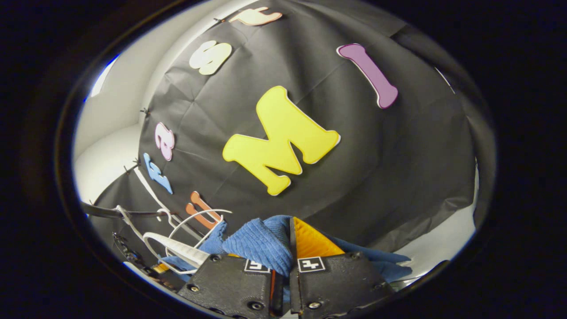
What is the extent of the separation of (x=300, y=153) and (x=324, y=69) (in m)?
0.325

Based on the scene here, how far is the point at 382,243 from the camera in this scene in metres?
0.707

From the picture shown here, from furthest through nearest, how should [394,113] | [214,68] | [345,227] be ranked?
1. [345,227]
2. [214,68]
3. [394,113]

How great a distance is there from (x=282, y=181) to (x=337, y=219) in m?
0.321

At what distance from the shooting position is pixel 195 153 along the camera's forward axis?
1.761ft

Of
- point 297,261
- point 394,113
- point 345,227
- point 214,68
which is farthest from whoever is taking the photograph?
point 345,227

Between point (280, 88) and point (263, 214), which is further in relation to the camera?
point (263, 214)

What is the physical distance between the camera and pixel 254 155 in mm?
474

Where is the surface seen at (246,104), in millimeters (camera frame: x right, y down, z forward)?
(-127, -224, 433)

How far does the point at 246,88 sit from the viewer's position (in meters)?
0.416

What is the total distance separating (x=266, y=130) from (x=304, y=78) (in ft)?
0.756

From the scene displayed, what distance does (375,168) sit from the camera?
441 mm

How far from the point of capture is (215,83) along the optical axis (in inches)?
16.97

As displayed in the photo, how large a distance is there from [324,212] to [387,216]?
1.260ft

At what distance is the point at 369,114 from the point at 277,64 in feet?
1.182

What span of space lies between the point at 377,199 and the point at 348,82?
524 millimetres

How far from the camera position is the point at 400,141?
1.285 ft

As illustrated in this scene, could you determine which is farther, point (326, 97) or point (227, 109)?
point (227, 109)

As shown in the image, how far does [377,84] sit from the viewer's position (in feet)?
1.067

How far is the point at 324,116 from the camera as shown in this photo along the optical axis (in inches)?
15.59

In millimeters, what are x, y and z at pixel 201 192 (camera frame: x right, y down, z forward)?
(-418, 171, 614)

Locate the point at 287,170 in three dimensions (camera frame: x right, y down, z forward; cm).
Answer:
(1.0, 2.7, 47.0)

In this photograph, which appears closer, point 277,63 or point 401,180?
point 277,63
